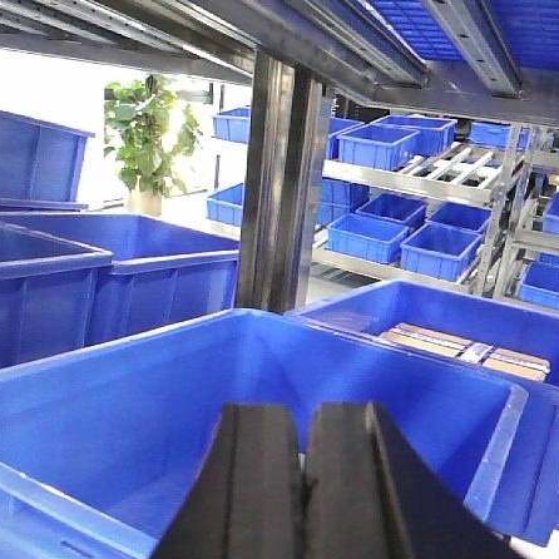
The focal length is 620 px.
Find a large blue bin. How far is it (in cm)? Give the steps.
Pixel: (8, 156)
Edges: (2, 198), (21, 116)
Apparent size = sqrt((21 - 2)**2 + (198 - 116)**2) = 84 px
Physical size ~ 15.5 cm
Depth = focal length * physical size / apparent size = 620 * 15.5 / 84 = 114.4 cm
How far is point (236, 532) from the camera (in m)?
0.081
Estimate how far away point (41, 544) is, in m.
0.279
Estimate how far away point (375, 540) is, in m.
0.082
